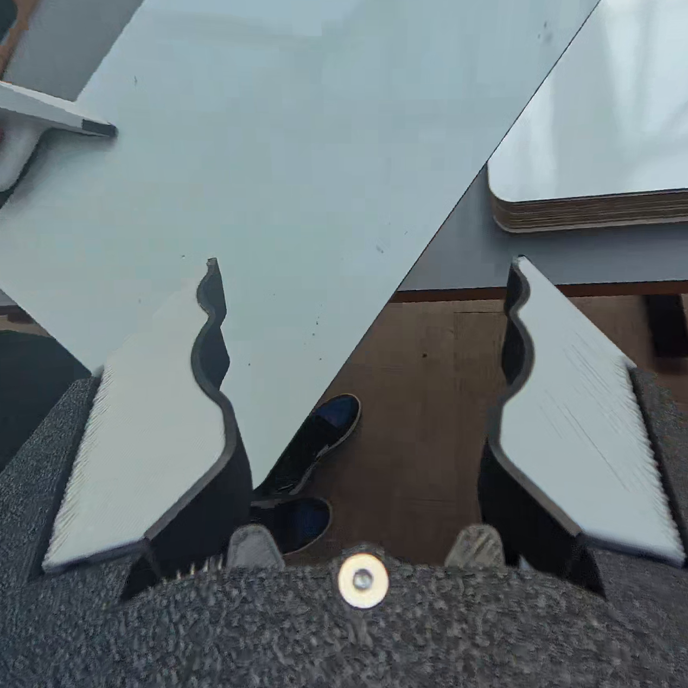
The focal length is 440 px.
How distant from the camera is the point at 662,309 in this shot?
0.965m

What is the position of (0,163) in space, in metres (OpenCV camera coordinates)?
(-0.194, -0.106, 0.252)

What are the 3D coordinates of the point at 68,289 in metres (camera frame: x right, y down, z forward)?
(-0.148, -0.032, 0.245)

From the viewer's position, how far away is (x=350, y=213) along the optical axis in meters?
0.206

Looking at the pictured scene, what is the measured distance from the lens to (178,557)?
69 mm

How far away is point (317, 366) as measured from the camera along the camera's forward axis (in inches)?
8.13

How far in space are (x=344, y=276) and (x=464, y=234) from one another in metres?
0.236

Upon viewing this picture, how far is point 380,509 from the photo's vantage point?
3.457ft

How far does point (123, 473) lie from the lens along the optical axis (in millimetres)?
73

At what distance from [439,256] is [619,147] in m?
0.175

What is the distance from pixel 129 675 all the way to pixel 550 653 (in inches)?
1.70

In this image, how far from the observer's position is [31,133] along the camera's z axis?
0.811 feet

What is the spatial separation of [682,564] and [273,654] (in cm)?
5.3

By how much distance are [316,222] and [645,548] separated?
0.183 m

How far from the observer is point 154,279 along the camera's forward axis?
0.763 feet

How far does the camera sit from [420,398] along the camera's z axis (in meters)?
1.090

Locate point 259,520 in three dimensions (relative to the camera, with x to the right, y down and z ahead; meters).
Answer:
(-0.192, 0.403, 1.096)
